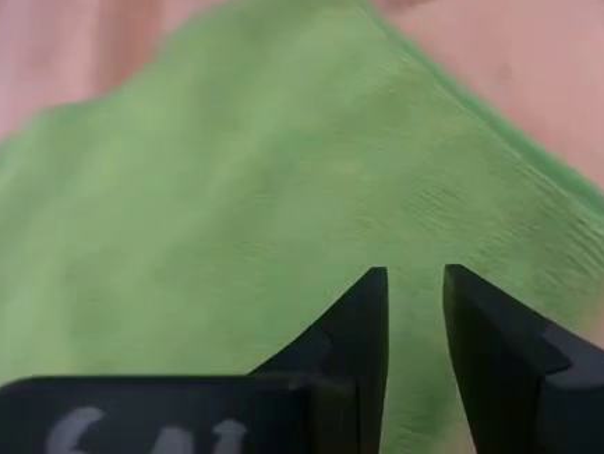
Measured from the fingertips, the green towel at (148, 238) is 10 cm away.
